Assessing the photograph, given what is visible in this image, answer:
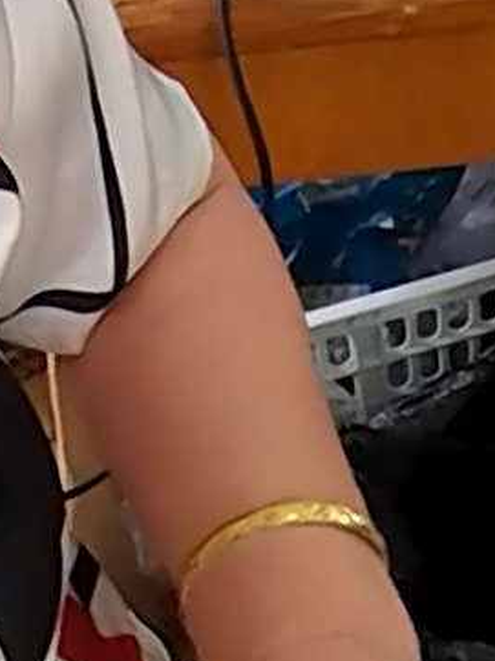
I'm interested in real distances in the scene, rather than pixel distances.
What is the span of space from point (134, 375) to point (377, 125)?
0.300 meters

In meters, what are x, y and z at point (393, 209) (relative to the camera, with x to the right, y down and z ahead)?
(0.115, -0.095, 0.891)

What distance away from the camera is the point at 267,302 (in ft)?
1.228

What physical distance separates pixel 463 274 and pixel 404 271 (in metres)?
0.065

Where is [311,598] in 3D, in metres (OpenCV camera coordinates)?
(0.017, 0.069, 0.296)

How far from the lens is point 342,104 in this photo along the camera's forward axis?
24.00 inches

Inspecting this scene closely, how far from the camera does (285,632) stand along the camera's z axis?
11.24 inches

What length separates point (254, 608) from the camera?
293 mm

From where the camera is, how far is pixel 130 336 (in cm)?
36.0

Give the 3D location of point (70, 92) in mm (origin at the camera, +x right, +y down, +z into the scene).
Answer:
(-47, -64, 311)

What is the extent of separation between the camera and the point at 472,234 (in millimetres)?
915

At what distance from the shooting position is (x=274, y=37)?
0.544 m

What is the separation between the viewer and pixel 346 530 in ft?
1.040

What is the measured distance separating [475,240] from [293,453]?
2.017 feet

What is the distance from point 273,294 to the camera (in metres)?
0.382
